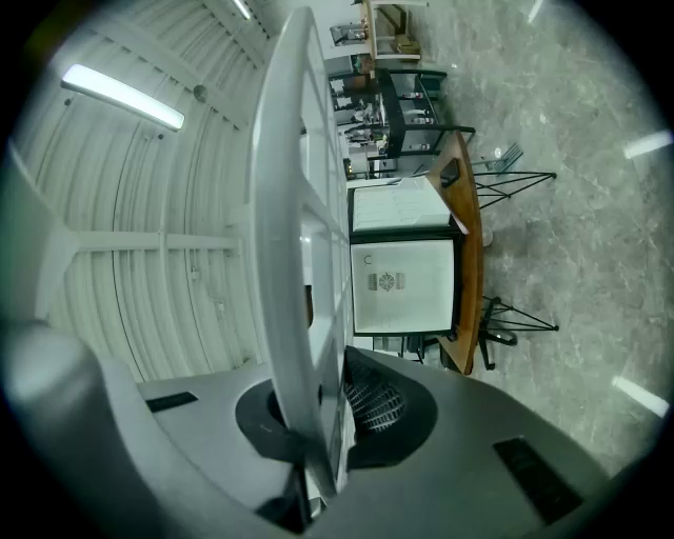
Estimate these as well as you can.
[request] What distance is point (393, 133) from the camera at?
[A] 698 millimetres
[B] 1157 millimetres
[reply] B
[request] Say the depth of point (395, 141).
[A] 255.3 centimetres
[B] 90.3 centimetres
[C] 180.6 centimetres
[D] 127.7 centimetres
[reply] D
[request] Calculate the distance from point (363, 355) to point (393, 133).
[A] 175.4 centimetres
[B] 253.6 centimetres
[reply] A
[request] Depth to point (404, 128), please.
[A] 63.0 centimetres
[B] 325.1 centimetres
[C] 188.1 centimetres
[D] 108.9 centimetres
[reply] D
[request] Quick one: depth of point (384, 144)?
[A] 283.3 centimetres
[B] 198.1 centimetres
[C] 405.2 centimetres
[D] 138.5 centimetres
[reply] D
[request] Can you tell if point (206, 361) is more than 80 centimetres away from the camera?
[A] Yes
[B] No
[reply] A
